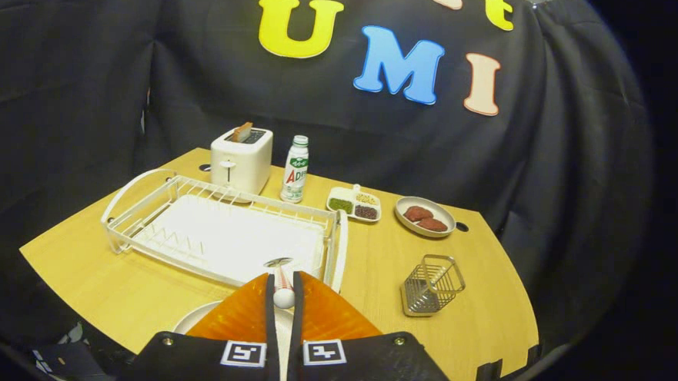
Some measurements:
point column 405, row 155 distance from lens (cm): 99.9
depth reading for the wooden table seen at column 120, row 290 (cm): 25.1
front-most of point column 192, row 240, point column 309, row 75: point column 192, row 240
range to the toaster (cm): 52.8
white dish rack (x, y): column 224, row 229
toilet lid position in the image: not in the image
